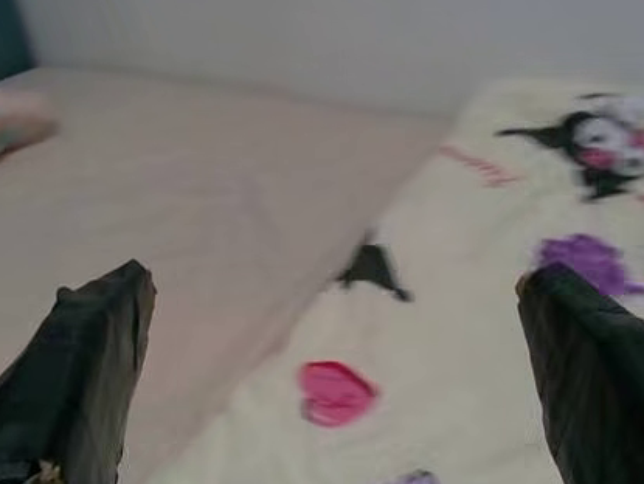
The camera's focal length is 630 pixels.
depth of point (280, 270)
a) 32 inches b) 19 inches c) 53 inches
a) 32 inches
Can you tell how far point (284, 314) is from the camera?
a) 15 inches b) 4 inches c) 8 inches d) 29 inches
d) 29 inches
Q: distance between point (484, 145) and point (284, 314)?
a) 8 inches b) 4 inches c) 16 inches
c) 16 inches
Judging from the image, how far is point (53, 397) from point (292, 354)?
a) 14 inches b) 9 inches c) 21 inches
c) 21 inches
